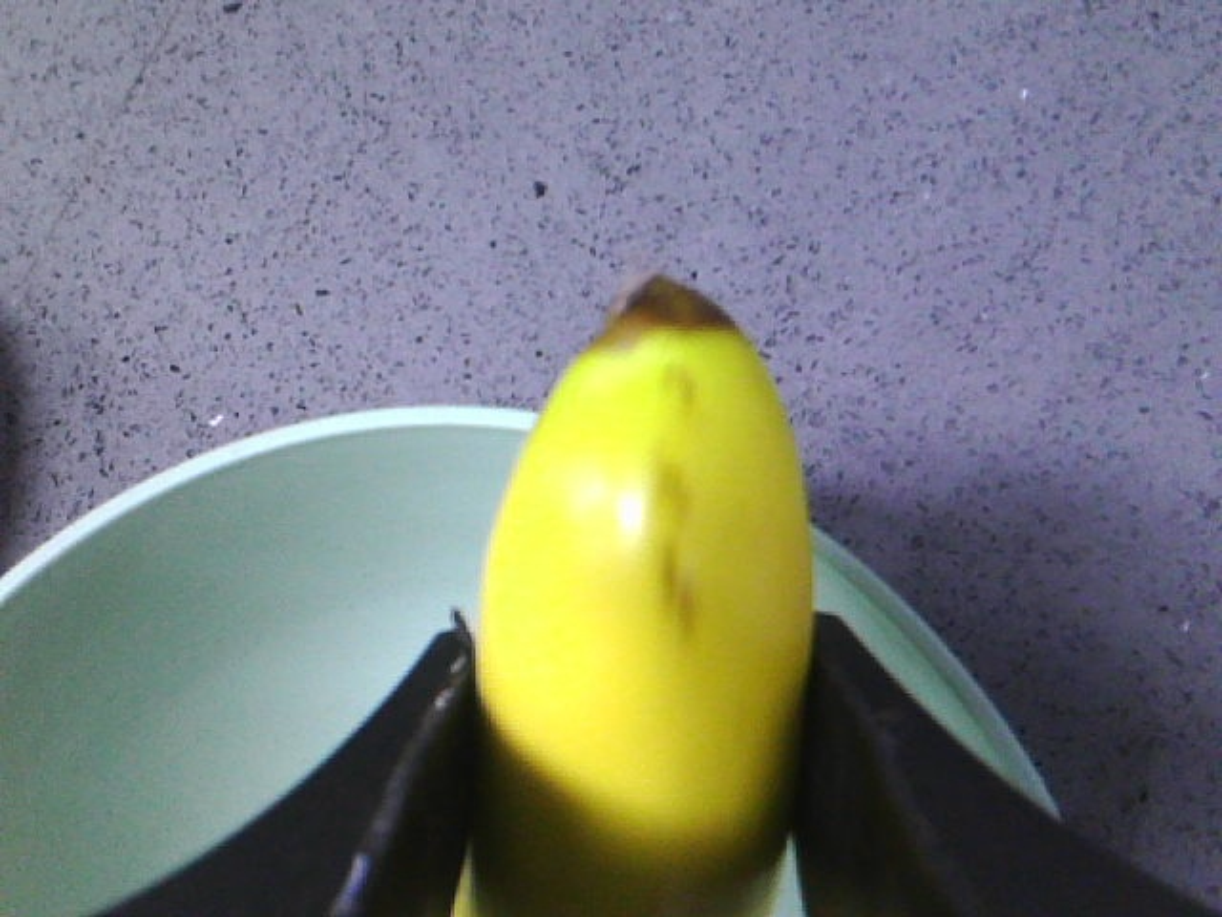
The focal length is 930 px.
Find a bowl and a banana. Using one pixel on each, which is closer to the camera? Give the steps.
Bowl: at (201, 639), depth: about 18.6 cm
Banana: at (642, 640), depth: about 8.6 cm
Depths: 8.6 < 18.6
Answer: banana
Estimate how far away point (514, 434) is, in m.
0.15
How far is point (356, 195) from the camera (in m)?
0.28
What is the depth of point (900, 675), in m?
0.14
